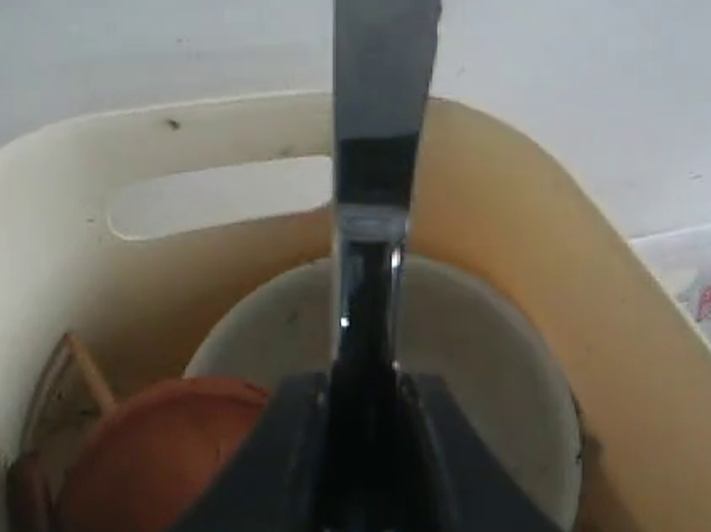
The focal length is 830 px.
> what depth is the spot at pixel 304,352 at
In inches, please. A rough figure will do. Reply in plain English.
The distance from the camera to the spot at pixel 304,352 comes out to 11 inches.
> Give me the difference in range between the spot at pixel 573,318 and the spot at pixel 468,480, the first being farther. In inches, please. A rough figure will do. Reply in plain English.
The difference in camera distance, the spot at pixel 573,318 minus the spot at pixel 468,480, is 6 inches.
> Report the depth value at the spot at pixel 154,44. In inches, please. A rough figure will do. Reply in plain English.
The spot at pixel 154,44 sits 10 inches from the camera.
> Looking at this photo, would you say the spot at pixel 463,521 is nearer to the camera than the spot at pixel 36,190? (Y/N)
Y
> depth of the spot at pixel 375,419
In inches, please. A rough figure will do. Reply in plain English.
The spot at pixel 375,419 lies at roughly 4 inches from the camera.
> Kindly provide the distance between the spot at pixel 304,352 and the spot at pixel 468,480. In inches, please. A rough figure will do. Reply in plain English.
The estimated distance from the spot at pixel 468,480 to the spot at pixel 304,352 is 8 inches.
